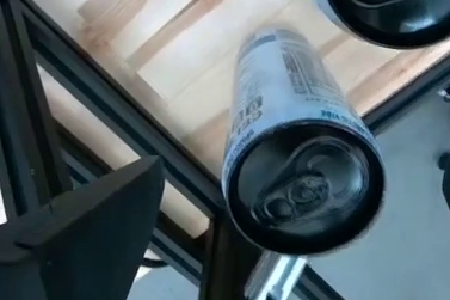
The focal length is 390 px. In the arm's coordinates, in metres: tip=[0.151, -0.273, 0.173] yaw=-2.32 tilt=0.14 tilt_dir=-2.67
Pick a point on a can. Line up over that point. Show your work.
Can: at (302, 171)
Spot straight below the gripper: (290, 138)
Gap right in the picture ≈ 0.005 m
Gap up in the picture ≈ -0.012 m
Picture right, in the arm's axes = (cos(yaw), sin(yaw)) = (cos(-2.32), sin(-2.32)) = (-0.681, -0.732)
Picture up, in the arm's axes = (-sin(yaw), cos(yaw)) = (0.732, -0.681)
Move = gap right · picture right + gap up · picture up = 0.005 · (-0.681, -0.732) + (-0.012) · (0.732, -0.681) = (-0.012, 0.005) m
New position = tip + move = (0.151, -0.273) + (-0.012, 0.005) = (0.139, -0.268) m
Length of the move = √((-0.012)² + 0.005²) = 0.013 m
Lined up to begin with (within 0.02 m)? 0.013 < 0.02, so yes
